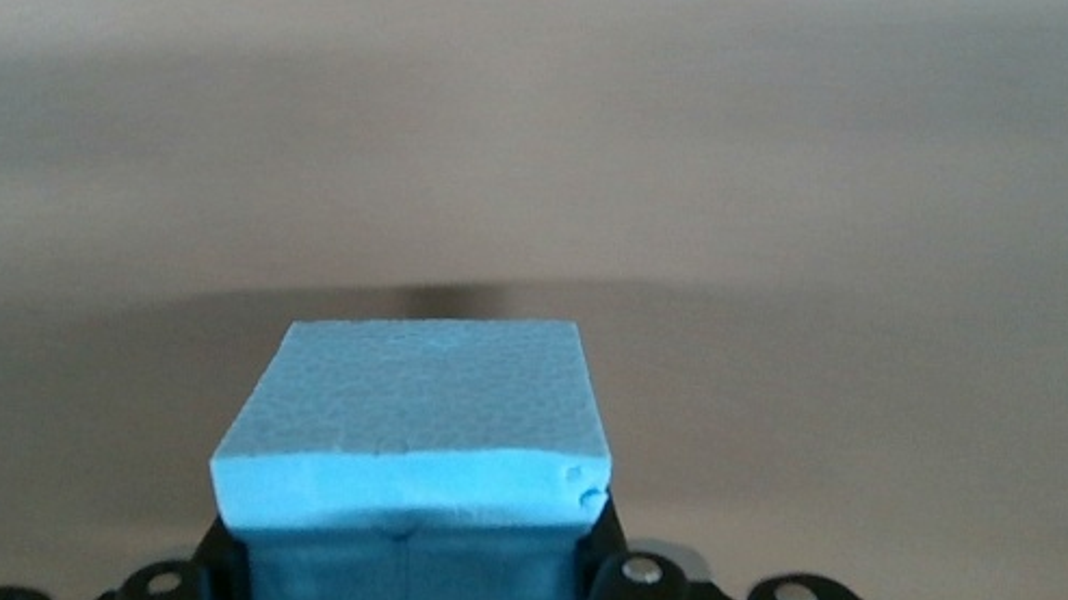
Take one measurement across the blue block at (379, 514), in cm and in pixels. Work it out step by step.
Actual size: about 5.7 cm
Edge pixels: (222, 514), (598, 514)
Size in the image = 598 - 222 = 376 px
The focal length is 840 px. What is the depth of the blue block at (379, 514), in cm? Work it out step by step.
Distance = focal length * actual size / size in the image = 840 * 5.7 / 376 = 12.7 cm
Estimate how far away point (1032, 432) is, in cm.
22.7
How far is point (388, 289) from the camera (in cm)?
21.4
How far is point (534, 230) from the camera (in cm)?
21.2
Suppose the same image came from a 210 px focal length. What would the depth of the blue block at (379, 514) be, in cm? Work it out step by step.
Distance = focal length * actual size / size in the image = 210 * 5.7 / 376 = 3.2 cm
